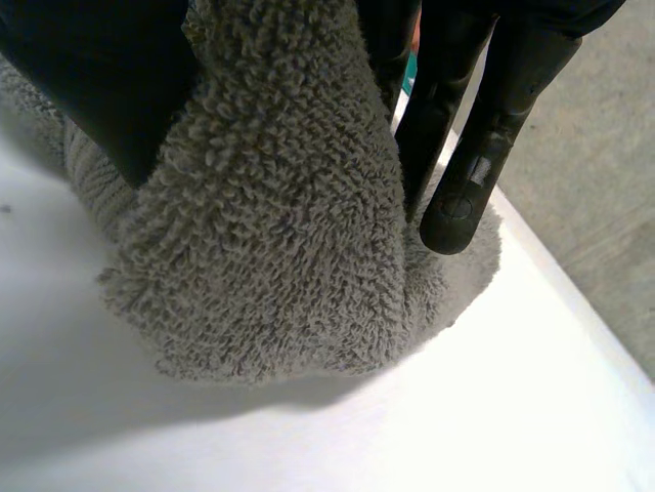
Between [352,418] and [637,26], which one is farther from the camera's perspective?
[637,26]

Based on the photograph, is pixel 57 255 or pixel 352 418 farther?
pixel 352 418

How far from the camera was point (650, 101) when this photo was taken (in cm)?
55.9

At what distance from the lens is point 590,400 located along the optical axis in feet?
1.03

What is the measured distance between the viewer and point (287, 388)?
134 mm

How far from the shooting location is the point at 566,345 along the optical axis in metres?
0.36

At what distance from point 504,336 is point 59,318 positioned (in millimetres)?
263

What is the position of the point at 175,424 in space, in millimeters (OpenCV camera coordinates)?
(-39, 47, 104)

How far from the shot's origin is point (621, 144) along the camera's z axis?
57.7 centimetres

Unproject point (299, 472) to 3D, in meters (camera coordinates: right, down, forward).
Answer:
(-0.007, 0.068, 0.119)

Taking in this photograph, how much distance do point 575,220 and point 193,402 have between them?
25.84 inches

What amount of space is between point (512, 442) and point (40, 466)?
201 mm

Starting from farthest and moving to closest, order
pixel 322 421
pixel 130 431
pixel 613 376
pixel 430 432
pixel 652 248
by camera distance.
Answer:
1. pixel 652 248
2. pixel 613 376
3. pixel 430 432
4. pixel 322 421
5. pixel 130 431

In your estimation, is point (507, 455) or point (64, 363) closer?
point (64, 363)

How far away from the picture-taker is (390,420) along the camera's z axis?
0.509 feet

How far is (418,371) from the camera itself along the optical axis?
18.6cm

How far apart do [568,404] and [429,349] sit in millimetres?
153

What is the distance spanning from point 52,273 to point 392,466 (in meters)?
0.13

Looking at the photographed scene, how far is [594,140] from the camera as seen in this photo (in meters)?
0.60

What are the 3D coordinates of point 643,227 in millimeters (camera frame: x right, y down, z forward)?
(443, -22, 553)

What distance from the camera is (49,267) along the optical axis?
11.1 cm

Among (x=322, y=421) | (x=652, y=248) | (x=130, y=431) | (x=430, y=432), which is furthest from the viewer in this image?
(x=652, y=248)
